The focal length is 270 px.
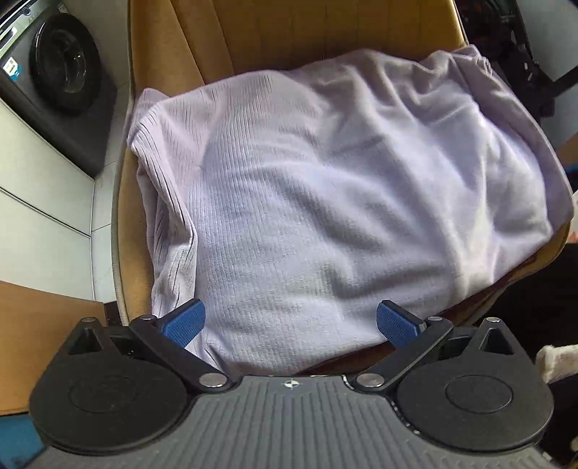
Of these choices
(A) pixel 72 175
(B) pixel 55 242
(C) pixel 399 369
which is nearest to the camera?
(C) pixel 399 369

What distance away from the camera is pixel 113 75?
0.969m

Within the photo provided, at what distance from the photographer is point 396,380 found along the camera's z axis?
2.44 inches

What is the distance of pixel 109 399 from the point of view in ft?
0.149

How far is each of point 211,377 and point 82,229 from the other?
98.6 cm

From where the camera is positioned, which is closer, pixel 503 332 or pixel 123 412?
pixel 123 412

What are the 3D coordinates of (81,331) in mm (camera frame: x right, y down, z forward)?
(-75, 33, 73)

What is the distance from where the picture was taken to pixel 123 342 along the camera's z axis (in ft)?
0.261

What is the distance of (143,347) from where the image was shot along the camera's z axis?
7.6 centimetres

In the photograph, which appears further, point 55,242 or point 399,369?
point 55,242

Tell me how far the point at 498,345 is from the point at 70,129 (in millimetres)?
1113

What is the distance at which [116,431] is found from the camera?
0.037 metres

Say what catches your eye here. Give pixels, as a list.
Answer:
- sweater (325,202)

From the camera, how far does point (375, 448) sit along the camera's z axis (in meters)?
0.040

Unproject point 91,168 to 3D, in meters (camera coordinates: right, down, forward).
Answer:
(-0.768, -0.281, 0.822)

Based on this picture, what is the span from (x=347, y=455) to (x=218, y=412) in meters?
0.029

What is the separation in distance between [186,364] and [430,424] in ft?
0.211

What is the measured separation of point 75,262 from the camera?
67.6 cm
